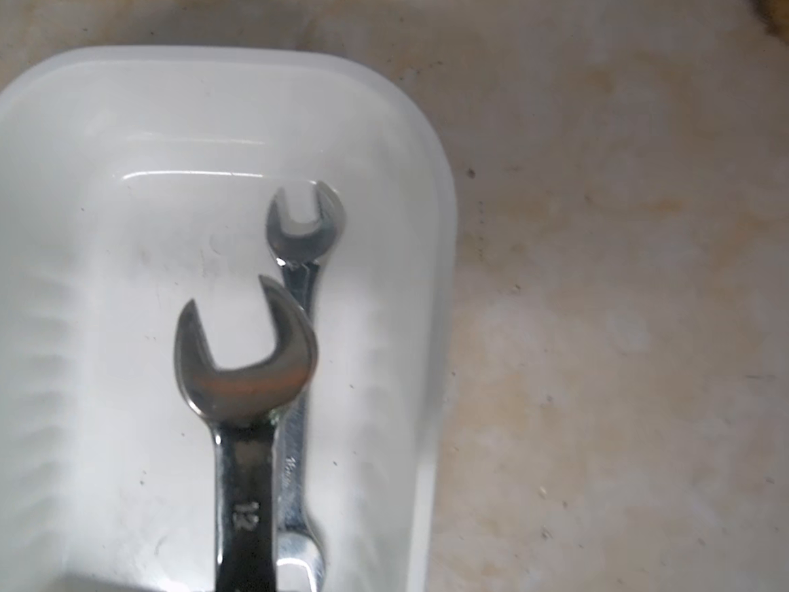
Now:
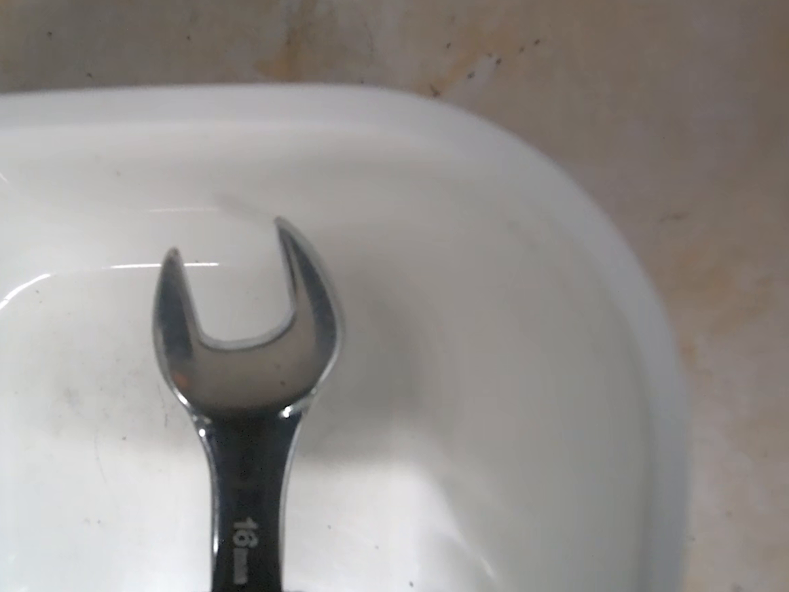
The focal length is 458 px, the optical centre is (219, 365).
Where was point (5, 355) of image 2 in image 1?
[104, 225]
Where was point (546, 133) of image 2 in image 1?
[443, 114]
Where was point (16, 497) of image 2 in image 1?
[101, 319]
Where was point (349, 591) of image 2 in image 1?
hidden
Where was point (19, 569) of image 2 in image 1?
[98, 368]
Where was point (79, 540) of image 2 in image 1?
[139, 349]
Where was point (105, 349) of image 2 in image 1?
[169, 225]
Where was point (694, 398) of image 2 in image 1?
[524, 277]
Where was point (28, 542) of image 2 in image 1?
[105, 349]
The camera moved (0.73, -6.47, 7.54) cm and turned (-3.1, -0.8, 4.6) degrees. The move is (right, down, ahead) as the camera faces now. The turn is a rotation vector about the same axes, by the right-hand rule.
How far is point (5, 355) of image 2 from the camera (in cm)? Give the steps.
Same point in image 1: (104, 225)
Lens distortion: small, but non-square pixels can throw off triangulation
Depth by eye ~ 13.5 cm
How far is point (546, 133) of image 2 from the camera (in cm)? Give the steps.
Same point in image 1: (443, 114)
Lens distortion: small, but non-square pixels can throw off triangulation
Depth by eye ~ 11.8 cm
